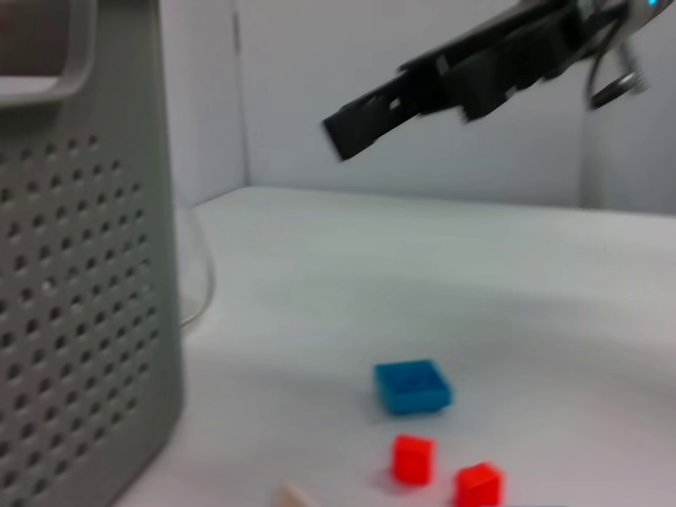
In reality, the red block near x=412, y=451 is 1.6 cm wide.
